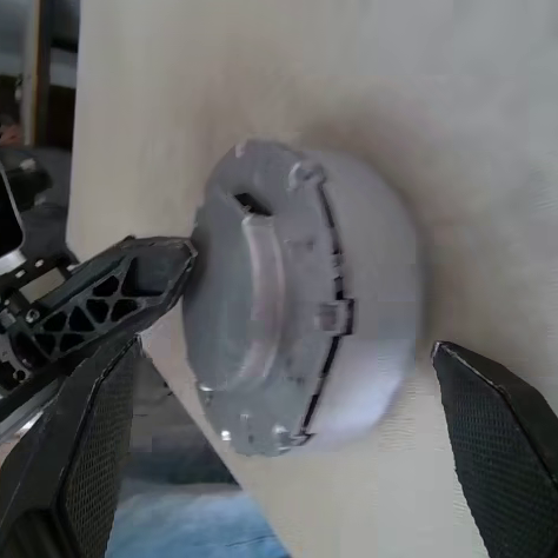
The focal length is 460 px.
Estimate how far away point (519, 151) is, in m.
0.098
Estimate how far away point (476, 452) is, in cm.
8.1
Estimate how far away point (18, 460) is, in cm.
6.4
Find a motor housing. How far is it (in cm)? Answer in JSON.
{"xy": [369, 318], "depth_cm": 9.9}
